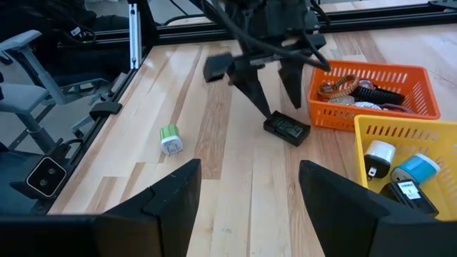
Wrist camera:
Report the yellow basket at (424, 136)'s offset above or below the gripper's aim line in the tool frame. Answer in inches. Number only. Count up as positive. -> -2.0
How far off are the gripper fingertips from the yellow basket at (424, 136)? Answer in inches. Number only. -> 11.1
